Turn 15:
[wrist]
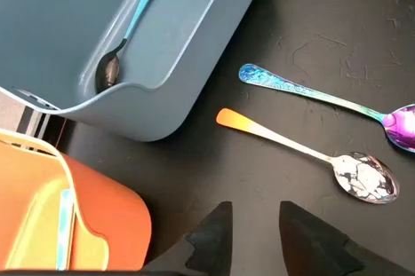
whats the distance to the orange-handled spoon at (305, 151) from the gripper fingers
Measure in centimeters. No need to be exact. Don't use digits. Fifteen centimetres.
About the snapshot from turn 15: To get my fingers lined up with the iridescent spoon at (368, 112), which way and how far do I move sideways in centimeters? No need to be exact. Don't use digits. Eleven centimetres right.
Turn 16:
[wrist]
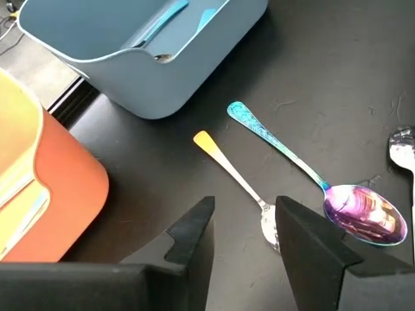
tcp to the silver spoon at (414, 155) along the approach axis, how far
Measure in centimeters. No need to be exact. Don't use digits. Thirteen centimetres.
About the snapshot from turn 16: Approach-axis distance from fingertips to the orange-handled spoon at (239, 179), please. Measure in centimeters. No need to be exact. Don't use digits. Fifteen centimetres.
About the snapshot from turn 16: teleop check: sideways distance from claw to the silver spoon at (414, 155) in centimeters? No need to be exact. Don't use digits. Sixteen centimetres right.
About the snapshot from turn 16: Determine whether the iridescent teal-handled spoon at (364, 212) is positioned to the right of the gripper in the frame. Yes.
